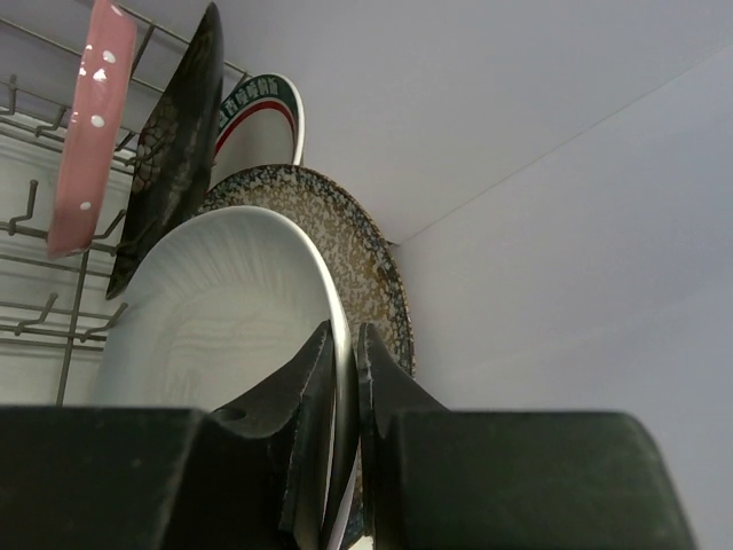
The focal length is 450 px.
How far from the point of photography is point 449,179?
24.65 inches

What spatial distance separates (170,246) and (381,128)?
12.98 inches

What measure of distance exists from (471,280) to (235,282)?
0.46m

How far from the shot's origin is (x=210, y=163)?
32.4cm

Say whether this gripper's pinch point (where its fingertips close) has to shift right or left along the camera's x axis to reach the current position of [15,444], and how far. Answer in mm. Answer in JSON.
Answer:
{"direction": "left", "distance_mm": 19}

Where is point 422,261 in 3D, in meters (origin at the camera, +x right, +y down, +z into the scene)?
(0.089, -0.032, 0.728)

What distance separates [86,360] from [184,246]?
0.20 meters

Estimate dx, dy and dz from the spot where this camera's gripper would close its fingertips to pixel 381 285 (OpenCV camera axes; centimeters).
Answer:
(1.5, -1.4, 10.9)

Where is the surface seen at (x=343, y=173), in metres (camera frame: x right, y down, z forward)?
(-0.032, -0.143, 0.593)

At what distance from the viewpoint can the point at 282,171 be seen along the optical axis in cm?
30.8

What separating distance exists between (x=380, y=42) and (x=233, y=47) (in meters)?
0.14

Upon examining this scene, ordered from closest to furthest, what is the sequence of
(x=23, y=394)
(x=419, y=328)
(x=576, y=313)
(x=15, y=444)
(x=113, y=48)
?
(x=15, y=444) → (x=113, y=48) → (x=23, y=394) → (x=576, y=313) → (x=419, y=328)

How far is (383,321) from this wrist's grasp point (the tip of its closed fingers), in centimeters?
11.0

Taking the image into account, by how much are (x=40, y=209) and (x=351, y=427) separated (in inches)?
16.42

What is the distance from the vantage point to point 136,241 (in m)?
0.38

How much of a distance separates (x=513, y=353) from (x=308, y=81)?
407 millimetres

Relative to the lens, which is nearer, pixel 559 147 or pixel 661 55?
pixel 661 55

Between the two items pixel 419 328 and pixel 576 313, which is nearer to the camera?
pixel 576 313

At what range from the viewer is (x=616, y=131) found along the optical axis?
20.97 inches

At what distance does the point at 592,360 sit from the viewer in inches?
19.94

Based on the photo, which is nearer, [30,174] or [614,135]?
[30,174]

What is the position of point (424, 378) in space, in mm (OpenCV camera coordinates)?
(86, 146, 677)

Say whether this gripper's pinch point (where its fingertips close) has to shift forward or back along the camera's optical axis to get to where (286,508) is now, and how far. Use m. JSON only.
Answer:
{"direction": "back", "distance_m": 0.085}

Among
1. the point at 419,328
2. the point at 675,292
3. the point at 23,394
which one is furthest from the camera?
the point at 419,328

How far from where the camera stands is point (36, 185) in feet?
1.29

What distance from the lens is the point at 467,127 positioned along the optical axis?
540 mm

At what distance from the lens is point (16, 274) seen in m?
0.37
